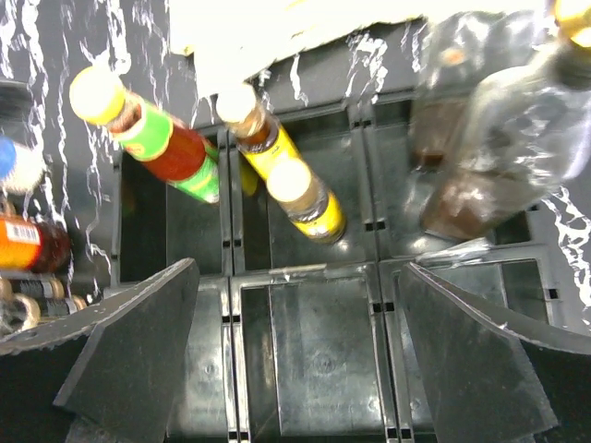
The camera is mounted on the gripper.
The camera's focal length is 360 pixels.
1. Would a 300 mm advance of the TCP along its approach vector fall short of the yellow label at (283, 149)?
No
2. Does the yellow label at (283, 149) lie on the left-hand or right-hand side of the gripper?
That's left.
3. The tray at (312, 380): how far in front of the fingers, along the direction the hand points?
0.028 m in the pointing direction.
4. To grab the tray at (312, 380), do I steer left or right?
Looks like right.
